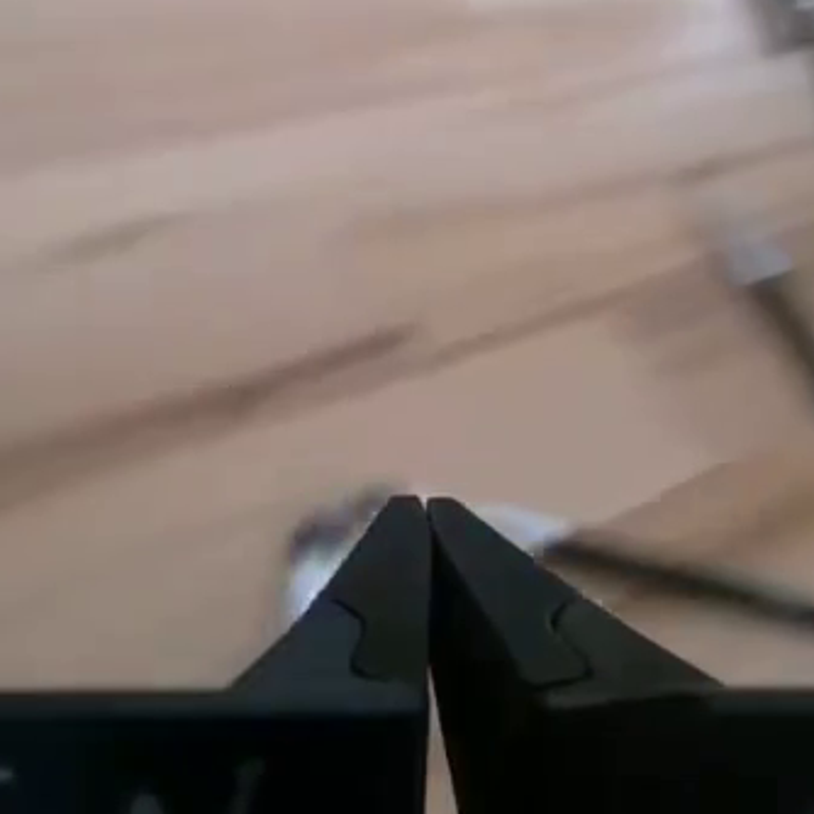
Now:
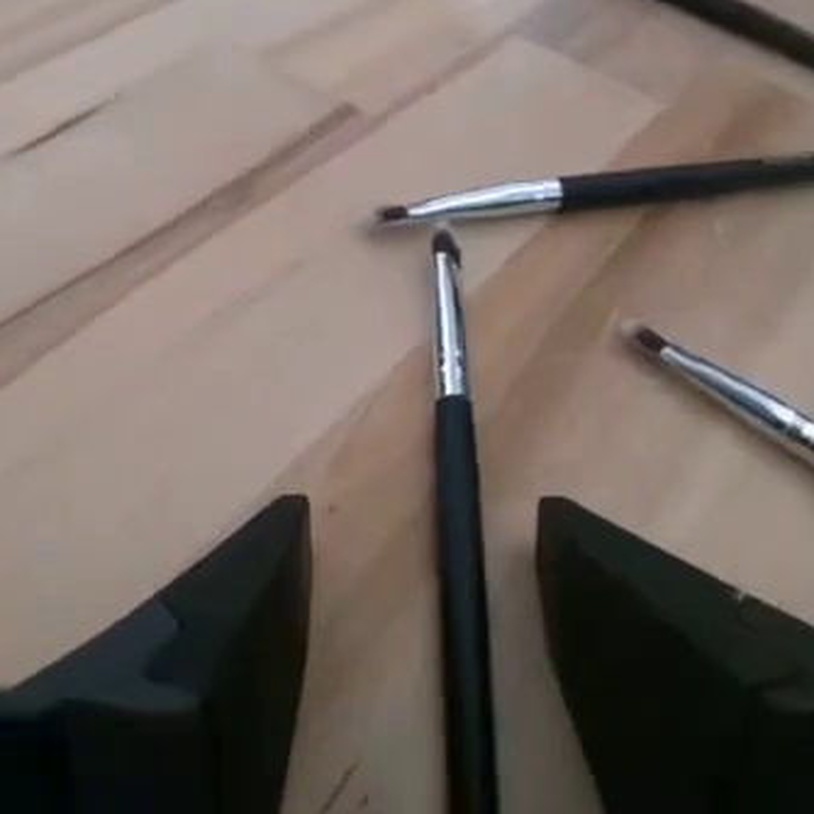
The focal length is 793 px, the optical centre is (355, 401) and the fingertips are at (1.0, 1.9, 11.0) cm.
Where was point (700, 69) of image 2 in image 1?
[775, 434]
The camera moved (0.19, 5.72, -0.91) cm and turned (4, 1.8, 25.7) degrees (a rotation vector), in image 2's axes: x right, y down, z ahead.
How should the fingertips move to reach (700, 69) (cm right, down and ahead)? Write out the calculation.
Same point in image 1: (775, 434)
Lens distortion: small
With the camera's turn undone = (775, 434) rotated by (-4, -1.8, -25.7) degrees = (729, 310)
Disparity in y = 310 - 69 = 241 px
Pixels from centre = 310 - 401 = -91 px
Depth = (focal length · move down - pixels from centre · move ahead) / disparity = (793 · 5.72 - (-91) · (-0.91)) / 241 = (4535.96 - 82.81) / 241 = 4453.15 / 241 = 18.5 cm
Right of the camera = (x - centre x) · depth / focal length = (700 - 355) · 18.5 / 793 = 8.0 cm
Down from the camera = (y - centre y) · depth / focal length = (69 - 401) · 18.5 / 793 = -7.7 cm
From the fingertips = (right, down, depth) - fingertips = (8.0, -7.7, 18.5) - (1.0, 1.9, 11.0) = (7.0, -9.6, 7.5) cm
Between the fingers? no
